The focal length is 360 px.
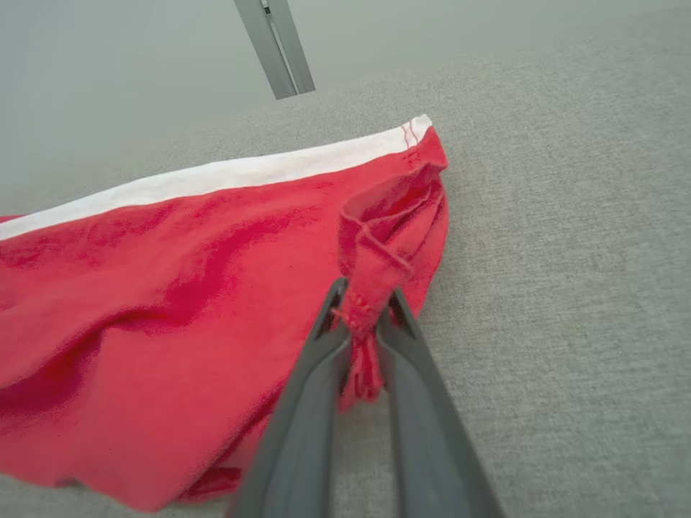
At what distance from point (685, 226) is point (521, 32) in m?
0.541

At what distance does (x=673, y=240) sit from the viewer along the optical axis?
0.434 feet

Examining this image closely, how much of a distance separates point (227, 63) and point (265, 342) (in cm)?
61.3

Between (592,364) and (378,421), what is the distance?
0.239 ft

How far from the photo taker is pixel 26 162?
771 mm

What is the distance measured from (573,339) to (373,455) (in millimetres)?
78

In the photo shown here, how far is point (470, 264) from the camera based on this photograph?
15.0 cm

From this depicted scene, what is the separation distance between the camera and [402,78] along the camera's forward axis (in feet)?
0.995

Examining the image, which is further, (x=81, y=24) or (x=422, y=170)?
(x=81, y=24)

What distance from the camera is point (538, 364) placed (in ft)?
0.390

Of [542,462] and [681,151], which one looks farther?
[681,151]

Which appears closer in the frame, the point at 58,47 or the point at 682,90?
the point at 682,90

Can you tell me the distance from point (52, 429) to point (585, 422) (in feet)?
0.614

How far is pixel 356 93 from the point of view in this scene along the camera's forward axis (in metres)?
0.301

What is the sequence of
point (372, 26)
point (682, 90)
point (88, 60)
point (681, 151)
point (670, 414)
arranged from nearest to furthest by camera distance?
point (670, 414) < point (681, 151) < point (682, 90) < point (372, 26) < point (88, 60)

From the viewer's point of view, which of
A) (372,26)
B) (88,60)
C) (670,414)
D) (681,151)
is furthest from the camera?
(88,60)

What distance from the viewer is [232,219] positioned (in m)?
0.180

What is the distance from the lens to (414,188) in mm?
151

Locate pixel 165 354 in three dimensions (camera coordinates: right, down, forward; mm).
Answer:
(-68, 36, 135)

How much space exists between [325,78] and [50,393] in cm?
59.9

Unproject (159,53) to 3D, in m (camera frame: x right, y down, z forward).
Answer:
(-0.311, -0.344, 0.591)

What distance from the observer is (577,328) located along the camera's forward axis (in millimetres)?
122

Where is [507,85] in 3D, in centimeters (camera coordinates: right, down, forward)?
(11.1, -11.8, 24.0)
